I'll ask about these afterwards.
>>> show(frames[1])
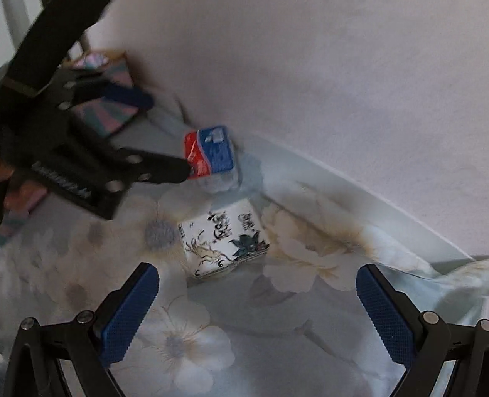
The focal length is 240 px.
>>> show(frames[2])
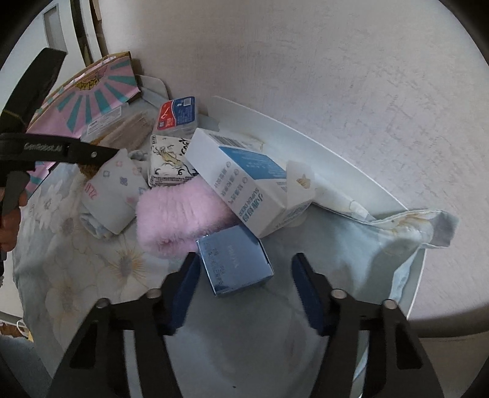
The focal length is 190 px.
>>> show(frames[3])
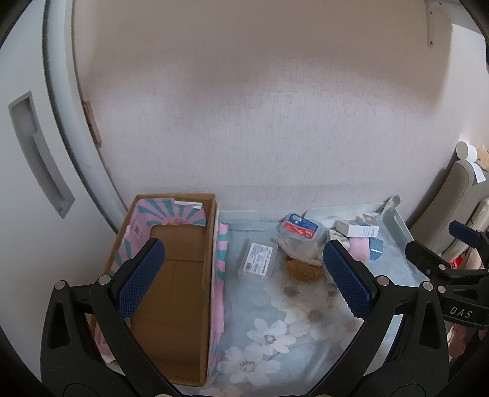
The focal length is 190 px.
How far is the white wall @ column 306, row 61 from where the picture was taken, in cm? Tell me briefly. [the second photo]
8.4 centimetres, roughly.

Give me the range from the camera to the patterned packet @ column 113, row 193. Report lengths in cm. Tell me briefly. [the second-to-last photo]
Roughly 12.5 centimetres.

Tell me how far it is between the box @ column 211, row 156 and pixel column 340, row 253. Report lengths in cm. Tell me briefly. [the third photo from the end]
About 14.0 centimetres, straight-line.

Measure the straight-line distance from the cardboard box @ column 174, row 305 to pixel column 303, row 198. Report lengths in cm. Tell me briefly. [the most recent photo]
The distance is about 38.1 centimetres.

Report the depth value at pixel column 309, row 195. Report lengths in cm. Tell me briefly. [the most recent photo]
Its depth is about 43.9 centimetres.

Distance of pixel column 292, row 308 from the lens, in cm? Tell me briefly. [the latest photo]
32.4 centimetres, roughly.

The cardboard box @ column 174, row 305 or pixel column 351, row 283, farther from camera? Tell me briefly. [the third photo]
The cardboard box @ column 174, row 305, by depth.

